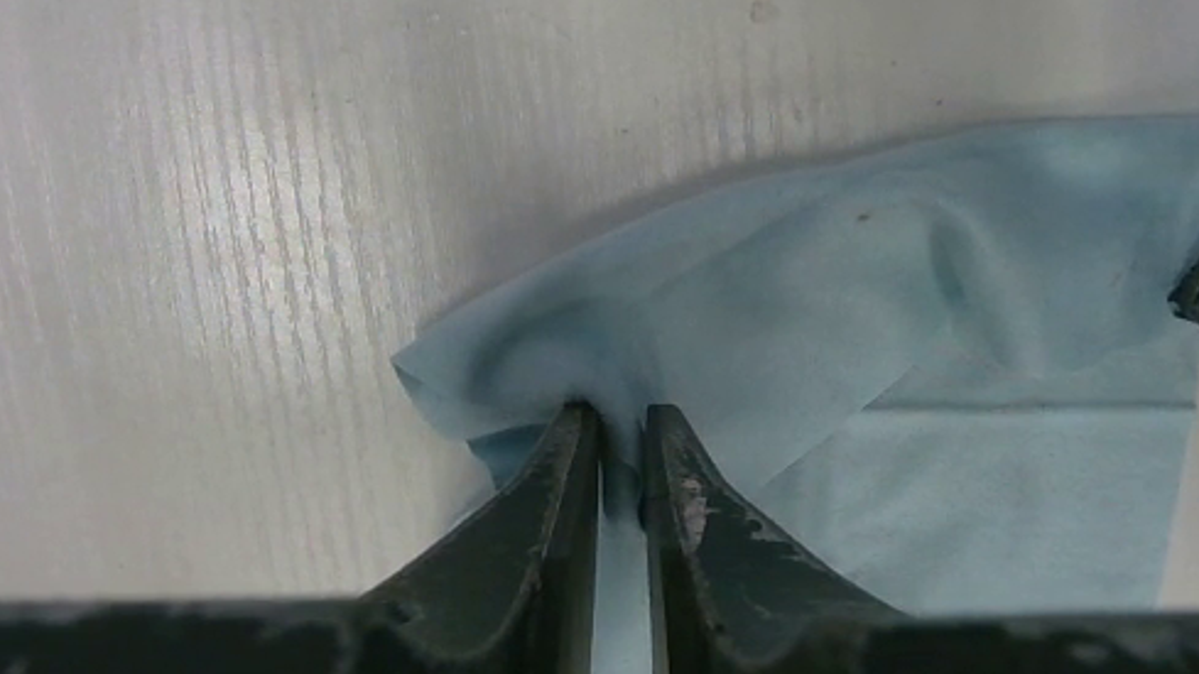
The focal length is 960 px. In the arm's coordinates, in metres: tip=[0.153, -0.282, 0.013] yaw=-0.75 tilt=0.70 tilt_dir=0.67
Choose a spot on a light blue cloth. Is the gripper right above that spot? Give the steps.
Light blue cloth: at (920, 344)
Where the gripper would land: (616, 427)
Offset right in the picture ≈ 0.049 m
Offset up in the picture ≈ 0.012 m
Picture right, in the arm's axes = (cos(yaw), sin(yaw)) = (cos(-0.75), sin(-0.75)) = (0.732, -0.682)
Picture up, in the arm's axes = (-sin(yaw), cos(yaw)) = (0.682, 0.732)
Move = offset right × picture right + offset up × picture up = 0.049 × (0.732, -0.682) + 0.012 × (0.682, 0.732) = (0.044, -0.025) m
Target = tip + move = (0.153, -0.282) + (0.044, -0.025) = (0.197, -0.307) m
Distance to move = √(0.044² + (-0.025)²) = 0.051 m
Lined up (within 0.02 m)? 0.051 ≥ 0.02, so no
